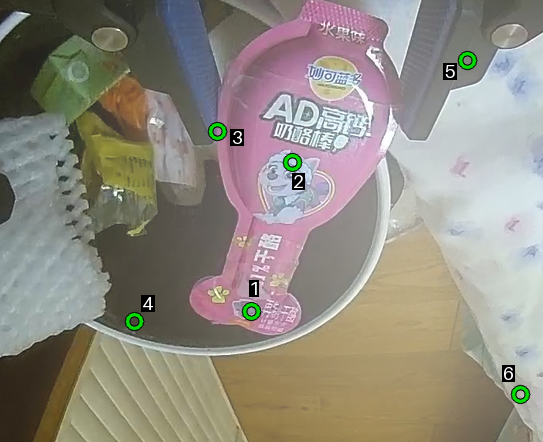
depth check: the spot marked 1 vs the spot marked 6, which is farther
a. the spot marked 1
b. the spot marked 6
b.
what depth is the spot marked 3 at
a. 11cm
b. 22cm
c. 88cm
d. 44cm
a.
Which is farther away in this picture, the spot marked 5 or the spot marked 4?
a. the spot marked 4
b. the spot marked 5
a.
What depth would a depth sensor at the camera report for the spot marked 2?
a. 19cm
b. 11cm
b.
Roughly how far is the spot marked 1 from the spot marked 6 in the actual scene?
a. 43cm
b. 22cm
b.
